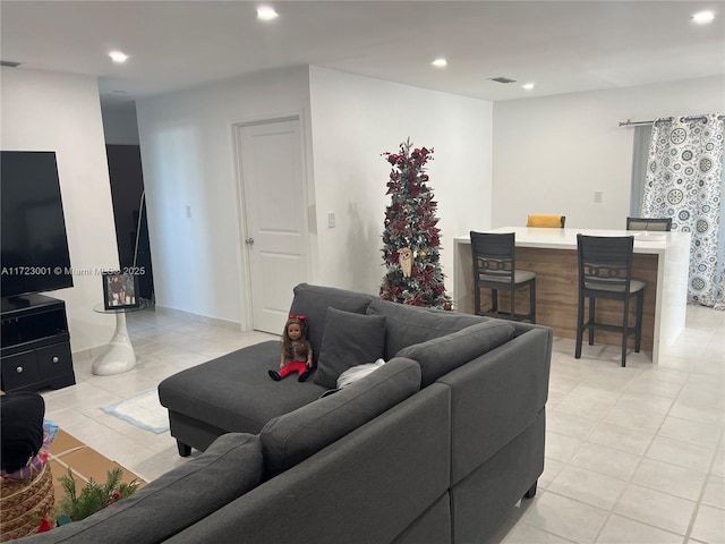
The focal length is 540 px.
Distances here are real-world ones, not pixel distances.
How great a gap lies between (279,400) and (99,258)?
3130 millimetres

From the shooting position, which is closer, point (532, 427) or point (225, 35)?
point (532, 427)

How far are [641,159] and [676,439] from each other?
425 centimetres

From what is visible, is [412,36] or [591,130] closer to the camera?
[412,36]

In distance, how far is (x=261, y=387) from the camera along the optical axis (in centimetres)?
271

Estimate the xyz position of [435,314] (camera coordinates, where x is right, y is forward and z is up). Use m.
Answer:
(0.37, 2.73, -0.21)

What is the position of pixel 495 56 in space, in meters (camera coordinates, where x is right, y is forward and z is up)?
(1.08, 4.41, 1.75)

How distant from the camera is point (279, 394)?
2615 mm

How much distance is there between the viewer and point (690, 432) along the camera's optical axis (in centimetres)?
316

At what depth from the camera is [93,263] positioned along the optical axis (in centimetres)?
482

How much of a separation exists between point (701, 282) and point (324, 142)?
4446mm

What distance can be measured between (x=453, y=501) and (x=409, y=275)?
3.04 meters

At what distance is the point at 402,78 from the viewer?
17.5ft

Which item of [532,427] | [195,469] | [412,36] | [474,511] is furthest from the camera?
[412,36]

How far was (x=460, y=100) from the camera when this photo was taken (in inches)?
264

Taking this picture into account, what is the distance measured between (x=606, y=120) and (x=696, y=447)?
181 inches

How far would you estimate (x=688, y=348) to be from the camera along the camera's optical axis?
4.59 meters

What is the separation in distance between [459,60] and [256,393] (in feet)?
10.9

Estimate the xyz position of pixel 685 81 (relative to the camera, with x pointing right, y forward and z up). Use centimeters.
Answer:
(353, 592, 208)

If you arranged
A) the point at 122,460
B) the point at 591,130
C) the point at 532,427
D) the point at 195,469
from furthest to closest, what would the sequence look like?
the point at 591,130 > the point at 122,460 > the point at 532,427 > the point at 195,469

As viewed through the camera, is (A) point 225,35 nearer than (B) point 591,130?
Yes

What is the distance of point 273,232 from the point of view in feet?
17.2

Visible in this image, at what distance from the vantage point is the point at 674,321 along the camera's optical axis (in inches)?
188
